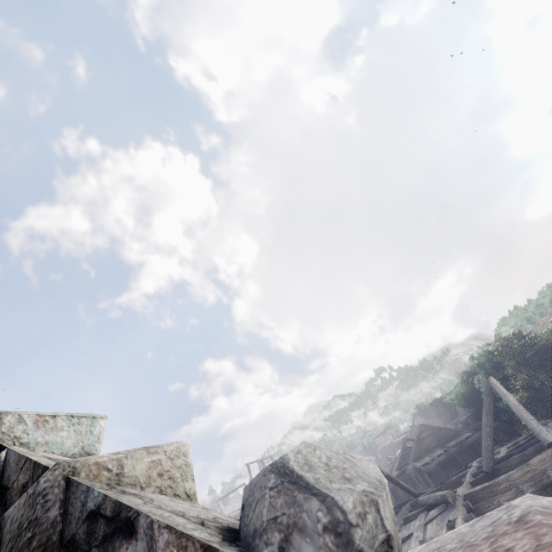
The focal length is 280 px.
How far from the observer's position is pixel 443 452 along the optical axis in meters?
33.8

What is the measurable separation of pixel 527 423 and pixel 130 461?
1663 cm

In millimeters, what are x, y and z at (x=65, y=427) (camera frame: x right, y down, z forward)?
(-1861, 1341, 2445)

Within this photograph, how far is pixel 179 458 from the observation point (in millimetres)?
1819

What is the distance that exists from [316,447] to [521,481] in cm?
1558

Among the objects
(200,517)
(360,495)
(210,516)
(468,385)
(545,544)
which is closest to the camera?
(545,544)

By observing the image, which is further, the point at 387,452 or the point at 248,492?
the point at 387,452

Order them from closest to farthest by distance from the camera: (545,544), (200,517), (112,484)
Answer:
(545,544) < (200,517) < (112,484)

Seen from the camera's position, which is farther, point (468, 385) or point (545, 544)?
point (468, 385)

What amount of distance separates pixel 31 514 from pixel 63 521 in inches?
8.3

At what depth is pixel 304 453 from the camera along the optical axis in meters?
1.08

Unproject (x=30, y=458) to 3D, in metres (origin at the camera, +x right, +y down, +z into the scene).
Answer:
(-1.45, 1.08, 1.63)

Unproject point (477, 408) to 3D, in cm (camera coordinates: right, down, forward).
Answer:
(3256, 2141, 4462)

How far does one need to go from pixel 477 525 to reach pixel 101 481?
1.68 meters

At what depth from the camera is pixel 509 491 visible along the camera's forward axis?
11.1m

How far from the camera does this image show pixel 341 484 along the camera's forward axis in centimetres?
92

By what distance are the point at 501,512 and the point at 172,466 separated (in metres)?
1.69

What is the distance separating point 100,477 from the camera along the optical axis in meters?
1.43

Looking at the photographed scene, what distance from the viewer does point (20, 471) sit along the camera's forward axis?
164cm

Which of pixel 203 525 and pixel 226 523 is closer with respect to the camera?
pixel 203 525

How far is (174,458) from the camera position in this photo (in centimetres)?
179

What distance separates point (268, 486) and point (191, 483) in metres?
1.18

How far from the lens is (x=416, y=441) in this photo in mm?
36719
